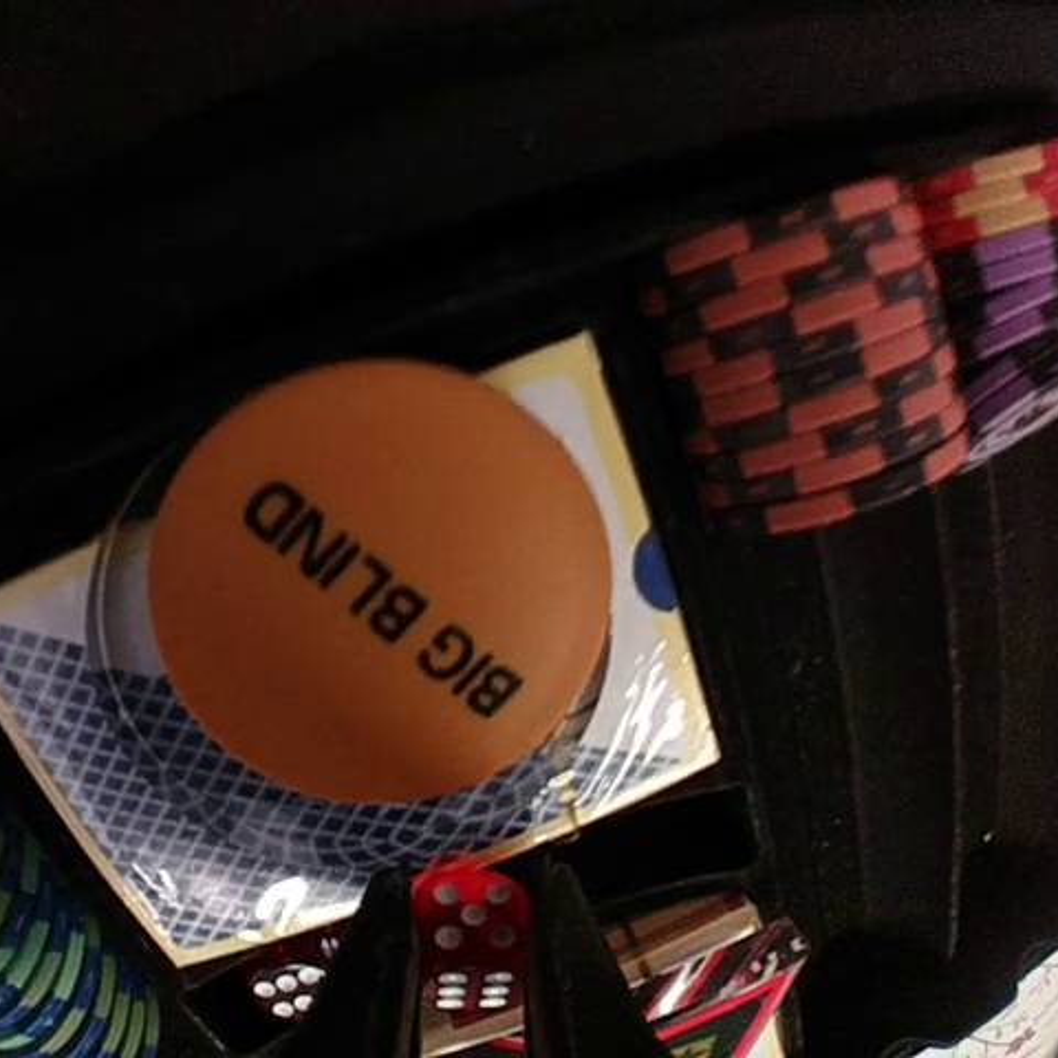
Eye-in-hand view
object width the orange BIG BLIND disc ... 0.047 metres
camera-to-orange BIG BLIND disc distance ... 0.074 metres
distance from the orange BIG BLIND disc @ x=380, y=567 to the red die @ x=472, y=913 ... 0.044 metres
